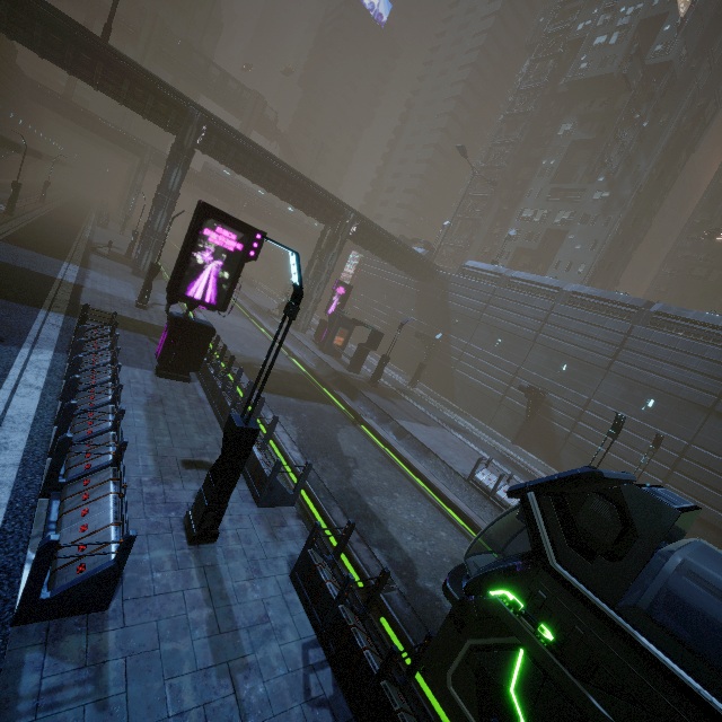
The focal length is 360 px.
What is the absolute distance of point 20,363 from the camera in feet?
31.8

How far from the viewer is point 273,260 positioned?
73.6 m

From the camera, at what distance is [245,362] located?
72.6 feet

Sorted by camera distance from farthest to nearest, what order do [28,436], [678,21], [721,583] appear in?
1. [678,21]
2. [721,583]
3. [28,436]

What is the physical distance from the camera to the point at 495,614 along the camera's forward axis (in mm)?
5379

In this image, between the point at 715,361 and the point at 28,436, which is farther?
the point at 715,361

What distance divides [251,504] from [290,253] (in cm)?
591

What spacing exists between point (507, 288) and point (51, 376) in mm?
34389

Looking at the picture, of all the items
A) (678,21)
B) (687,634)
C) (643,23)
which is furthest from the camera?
(643,23)

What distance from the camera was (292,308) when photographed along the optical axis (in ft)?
20.2

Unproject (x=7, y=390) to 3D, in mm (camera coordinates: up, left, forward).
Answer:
(-699, 8274, 8445)

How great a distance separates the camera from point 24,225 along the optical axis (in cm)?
2567

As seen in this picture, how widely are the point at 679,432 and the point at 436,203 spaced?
63152 millimetres

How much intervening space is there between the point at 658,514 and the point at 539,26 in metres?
76.3

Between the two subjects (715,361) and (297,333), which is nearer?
(715,361)

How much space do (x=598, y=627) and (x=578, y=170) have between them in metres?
58.1

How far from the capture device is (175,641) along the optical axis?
509cm

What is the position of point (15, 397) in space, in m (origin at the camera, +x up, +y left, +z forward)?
(-0.85, 8.00, 8.35)

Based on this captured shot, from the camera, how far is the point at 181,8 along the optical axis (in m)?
64.6

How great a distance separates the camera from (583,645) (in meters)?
4.61

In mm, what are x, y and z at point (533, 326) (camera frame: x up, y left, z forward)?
(2968, -14840, 31141)

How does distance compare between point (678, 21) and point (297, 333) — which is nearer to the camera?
point (297, 333)

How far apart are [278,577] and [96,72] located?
28.3 metres
